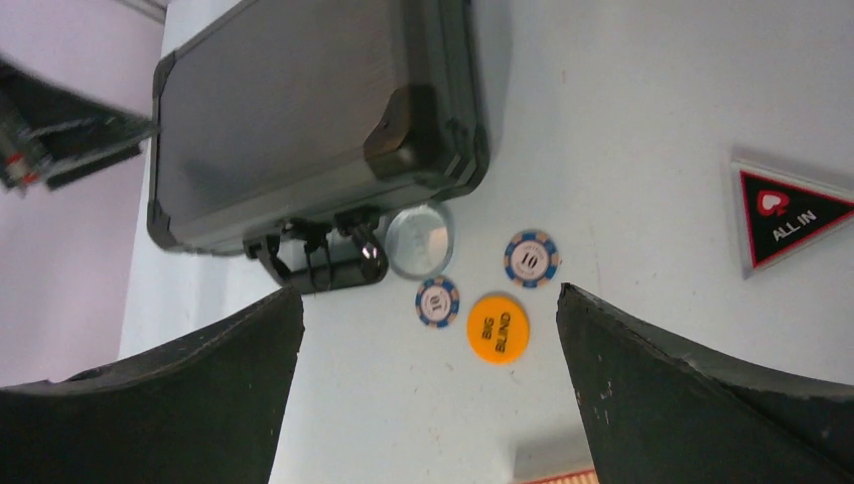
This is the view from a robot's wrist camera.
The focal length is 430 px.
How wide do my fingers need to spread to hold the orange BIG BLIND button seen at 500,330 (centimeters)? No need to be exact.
5 cm
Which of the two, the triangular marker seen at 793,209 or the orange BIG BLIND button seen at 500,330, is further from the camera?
the orange BIG BLIND button
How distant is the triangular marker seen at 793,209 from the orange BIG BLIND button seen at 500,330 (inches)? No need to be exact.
7 in
